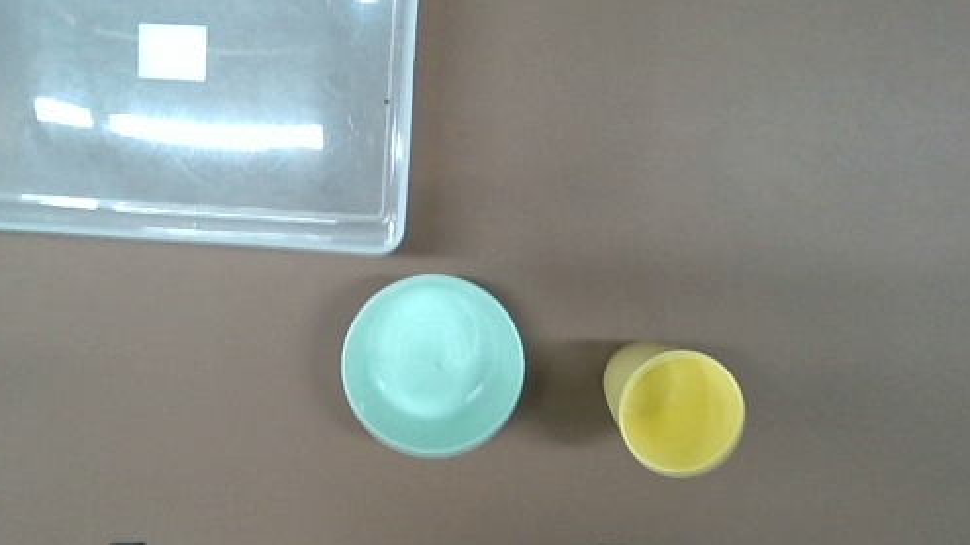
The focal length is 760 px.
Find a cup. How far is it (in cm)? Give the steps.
Position in the image: (680, 410)
Edges: (621, 431), (732, 376)
Size in pixels = sqrt((732 - 621)**2 + (431 - 376)**2) = 124 px
Physical size ~ 8.3 cm
Distance = focal length * physical size / size in pixels = 760 * 8.3 / 124 = 50.9 cm
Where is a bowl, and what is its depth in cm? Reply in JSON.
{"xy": [434, 365], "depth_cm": 54.3}
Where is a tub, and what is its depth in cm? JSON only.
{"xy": [257, 42], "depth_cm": 50.8}
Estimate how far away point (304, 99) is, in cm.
51.4
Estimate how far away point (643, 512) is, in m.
0.558
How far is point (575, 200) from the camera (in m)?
0.525
